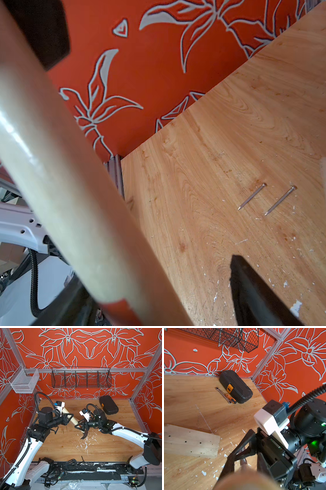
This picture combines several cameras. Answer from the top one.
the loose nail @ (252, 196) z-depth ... 33 centimetres
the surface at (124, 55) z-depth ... 50 centimetres
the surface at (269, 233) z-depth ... 29 centimetres
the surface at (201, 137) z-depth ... 48 centimetres
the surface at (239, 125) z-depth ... 44 centimetres
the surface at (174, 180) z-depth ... 46 centimetres
